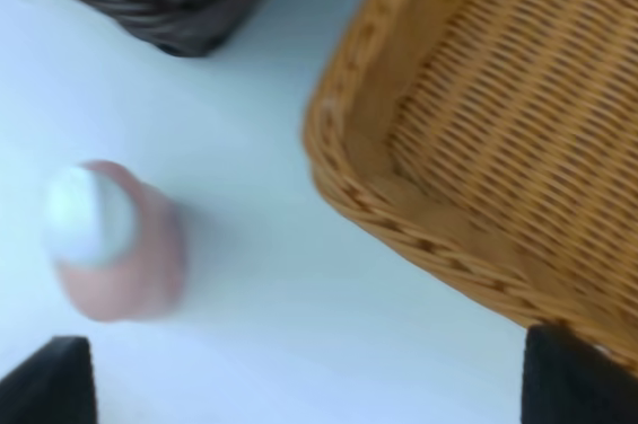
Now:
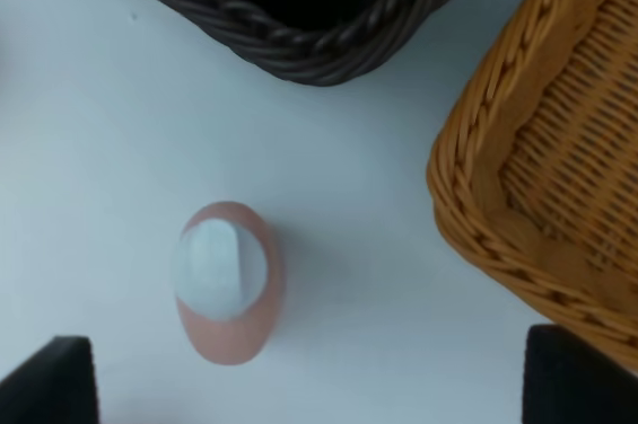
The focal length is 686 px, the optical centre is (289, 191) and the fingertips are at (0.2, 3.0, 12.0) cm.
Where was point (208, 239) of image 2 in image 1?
[69, 187]
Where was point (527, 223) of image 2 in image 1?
[413, 189]
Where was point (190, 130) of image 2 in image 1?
[85, 106]
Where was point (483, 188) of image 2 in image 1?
[363, 153]
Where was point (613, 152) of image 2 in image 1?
[492, 119]
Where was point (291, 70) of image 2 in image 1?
[150, 25]
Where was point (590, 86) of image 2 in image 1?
[467, 57]
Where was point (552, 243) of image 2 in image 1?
[436, 205]
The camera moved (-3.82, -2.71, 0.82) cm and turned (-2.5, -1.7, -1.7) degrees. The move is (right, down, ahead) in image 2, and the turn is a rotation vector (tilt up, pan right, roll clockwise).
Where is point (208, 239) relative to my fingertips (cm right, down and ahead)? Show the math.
Match in image 1: (69, 187)
Lens distortion: small
Corrected for the turn = (69, 187) rotated by (2.5, 1.7, 1.7) degrees = (92, 151)
Shift in x = 92 − 208 = -116 px
Pixels from centre = 92 − 289 = -197 px
Depth = (focal length × move right − pixels from centre × move ahead) / shift = (686 × (-3.82) − (-197) × 0.82) / (-116) = (-2620.52 − (-161.54)) / (-116) = -2458.98 / (-116) = 21.2 cm
Right of the camera = (x − centre x) × depth / focal length = (208 − 289) × 21.2 / 686 = -2.5 cm
Down from the camera = (y − centre y) × depth / focal length = (239 − 191) × 21.2 / 686 = 1.5 cm
Offset = (right, down, depth) − fingertips = (-2.5, 1.5, 21.2) − (0.2, 3.0, 12.0) = (-2.7, -1.5, 9.2) cm
Between the fingers? no
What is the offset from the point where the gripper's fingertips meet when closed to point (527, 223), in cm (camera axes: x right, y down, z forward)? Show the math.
Match in image 1: (413, 189)
Lens distortion: small
Corrected for the turn = (413, 189) rotated by (2.5, 1.7, 1.7) degrees = (435, 163)
Shift in x = 435 − 527 = -92 px
Pixels from centre = 435 − 289 = 146 px
Depth = (focal length × move right − pixels from centre × move ahead) / shift = (686 × (-3.82) − 146 × 0.82) / (-92) = (-2620.52 − 119.72) / (-92) = -2740.24 / (-92) = 29.8 cm
Right of the camera = (x − centre x) × depth / focal length = (527 − 289) × 29.8 / 686 = 10.3 cm
Down from the camera = (y − centre y) × depth / focal length = (223 − 191) × 29.8 / 686 = 1.4 cm
Offset = (right, down, depth) − fingertips = (10.3, 1.4, 29.8) − (0.2, 3.0, 12.0) = (10.1, -1.6, 17.8) cm
Between the fingers? no
